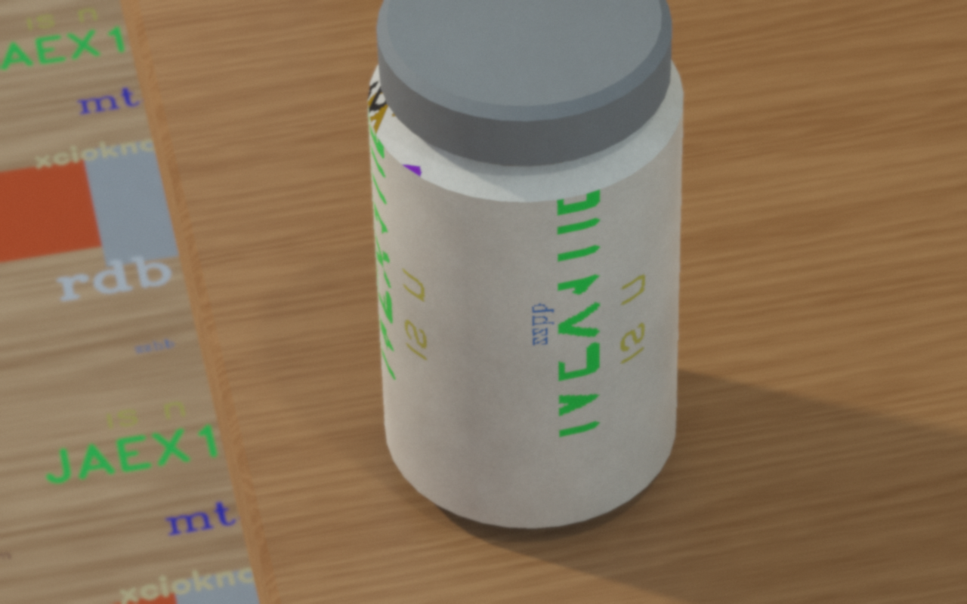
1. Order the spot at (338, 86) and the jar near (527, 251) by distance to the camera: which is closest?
the jar near (527, 251)
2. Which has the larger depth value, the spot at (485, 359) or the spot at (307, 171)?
the spot at (307, 171)
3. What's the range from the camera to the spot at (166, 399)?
197.1 centimetres
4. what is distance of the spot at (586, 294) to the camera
72.1 centimetres
